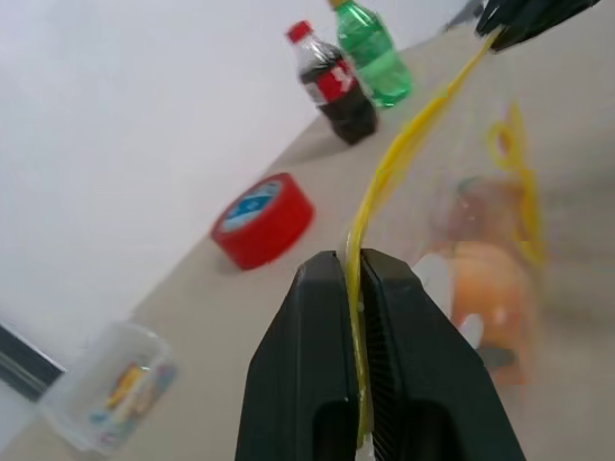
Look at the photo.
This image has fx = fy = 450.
(1) depth from camera for the spot at pixel (55, 365)
Roughly is fine.
Solution: roughly 56 cm
(2) I need to know which is nearer the camera, the spot at pixel (280, 339) or the spot at pixel (504, 29).
Solution: the spot at pixel (280, 339)
(3) Which is at less depth: the spot at pixel (173, 256) or the spot at pixel (256, 374)?
Solution: the spot at pixel (256, 374)
